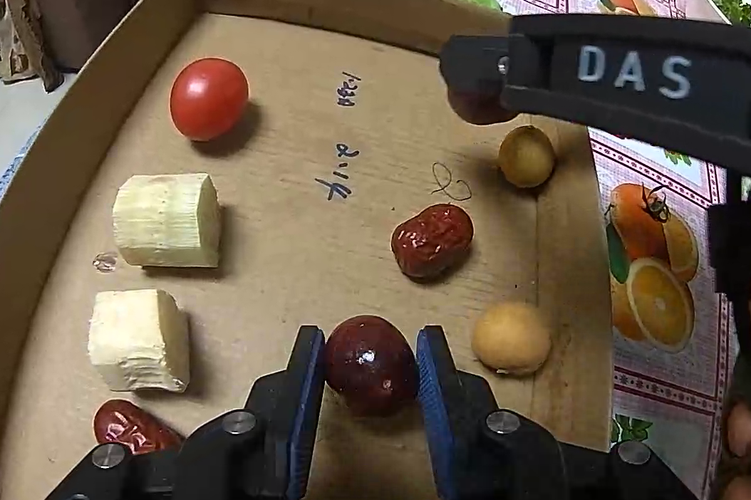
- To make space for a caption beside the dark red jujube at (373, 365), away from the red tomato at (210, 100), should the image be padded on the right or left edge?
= right
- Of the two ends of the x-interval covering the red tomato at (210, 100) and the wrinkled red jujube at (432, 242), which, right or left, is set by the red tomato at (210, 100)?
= left
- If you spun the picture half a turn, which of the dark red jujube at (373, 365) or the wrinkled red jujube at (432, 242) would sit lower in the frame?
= the wrinkled red jujube
